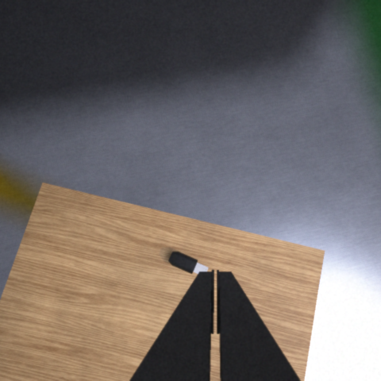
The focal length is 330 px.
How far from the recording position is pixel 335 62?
458mm

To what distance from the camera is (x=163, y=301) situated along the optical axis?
392 millimetres

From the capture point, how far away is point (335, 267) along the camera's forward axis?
39.8cm

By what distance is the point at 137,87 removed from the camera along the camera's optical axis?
45.0 centimetres

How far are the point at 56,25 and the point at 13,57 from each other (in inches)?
2.85

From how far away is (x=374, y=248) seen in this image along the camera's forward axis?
40.3 centimetres

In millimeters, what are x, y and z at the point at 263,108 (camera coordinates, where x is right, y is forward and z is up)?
(101, 443, 113)

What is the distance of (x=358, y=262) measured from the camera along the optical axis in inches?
15.73

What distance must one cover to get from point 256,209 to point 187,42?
255mm

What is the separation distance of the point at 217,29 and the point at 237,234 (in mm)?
294

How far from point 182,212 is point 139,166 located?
8.1 cm

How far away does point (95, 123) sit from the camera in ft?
1.440

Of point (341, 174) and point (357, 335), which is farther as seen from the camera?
point (341, 174)

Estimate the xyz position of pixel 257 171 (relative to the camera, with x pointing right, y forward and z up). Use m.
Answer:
(0.088, 0.425, 0.025)

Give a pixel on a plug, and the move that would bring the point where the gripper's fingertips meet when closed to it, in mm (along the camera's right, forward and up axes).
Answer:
[186, 263], offset (-14, 272, -51)

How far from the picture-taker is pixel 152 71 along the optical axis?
1.491 ft
